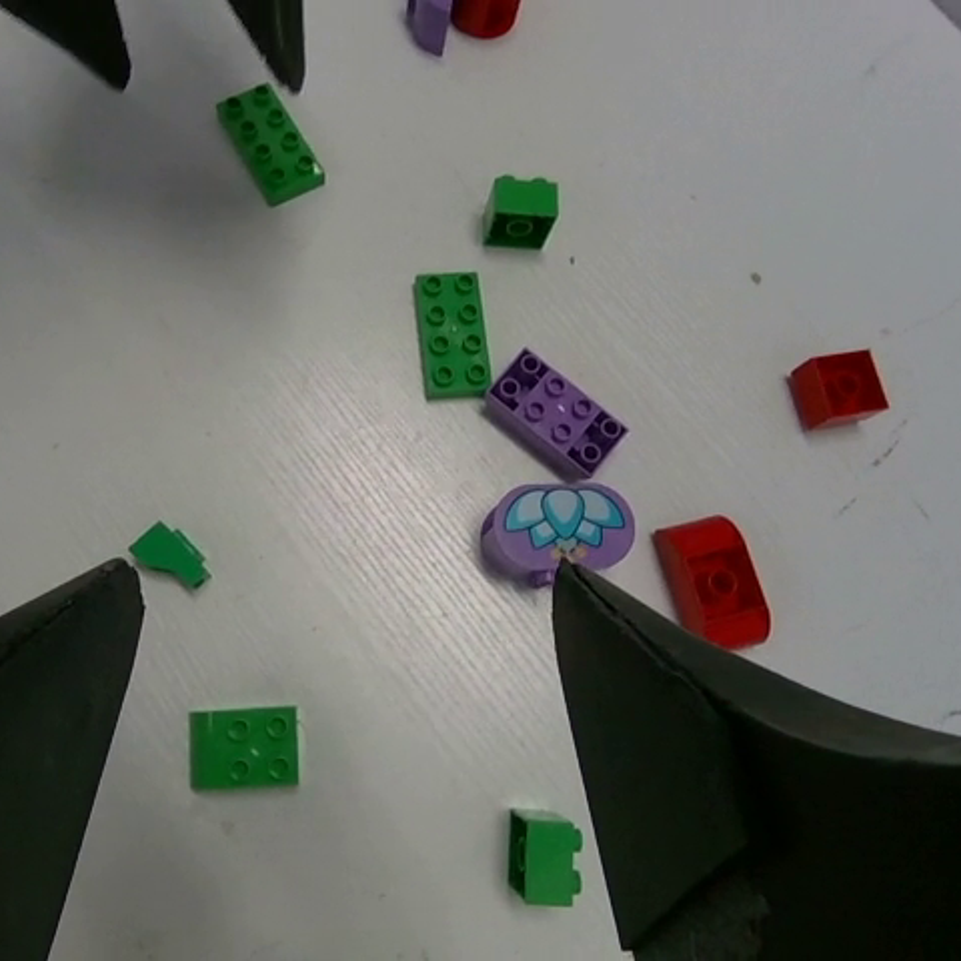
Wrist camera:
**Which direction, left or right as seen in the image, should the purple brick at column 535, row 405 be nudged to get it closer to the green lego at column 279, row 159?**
left

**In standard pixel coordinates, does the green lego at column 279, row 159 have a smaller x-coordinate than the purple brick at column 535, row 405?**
yes

